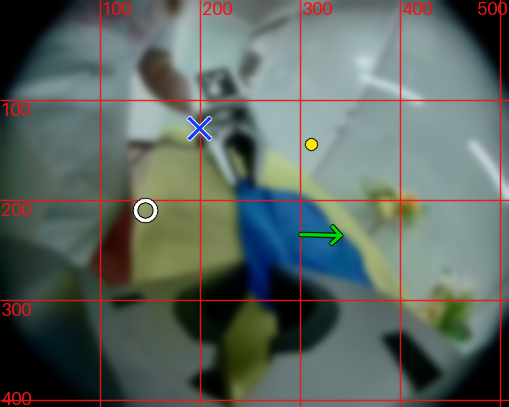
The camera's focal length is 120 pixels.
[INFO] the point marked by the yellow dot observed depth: 56.0 cm
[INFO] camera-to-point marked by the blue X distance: 15.8 cm
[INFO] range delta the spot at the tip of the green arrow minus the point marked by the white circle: 10.5 cm
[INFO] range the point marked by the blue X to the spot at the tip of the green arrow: 31.6 cm
